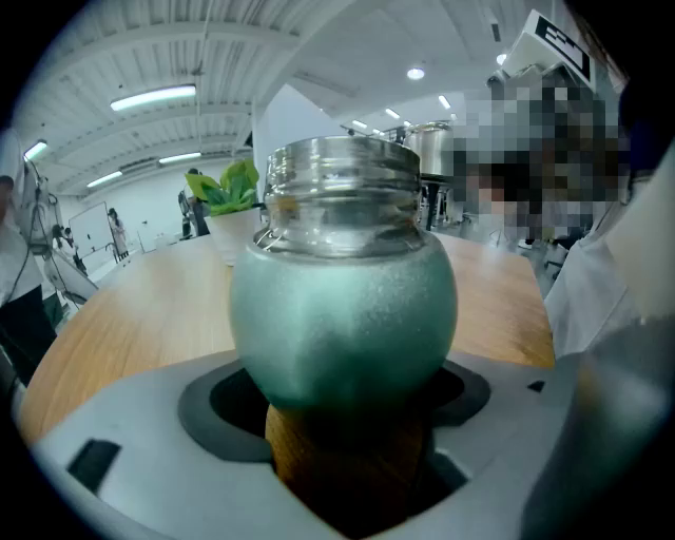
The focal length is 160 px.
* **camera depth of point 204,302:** 17.3 cm
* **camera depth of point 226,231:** 22.9 cm
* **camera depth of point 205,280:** 22.8 cm
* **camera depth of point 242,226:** 24.1 cm
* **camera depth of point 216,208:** 20.1 cm
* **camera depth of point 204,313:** 15.3 cm
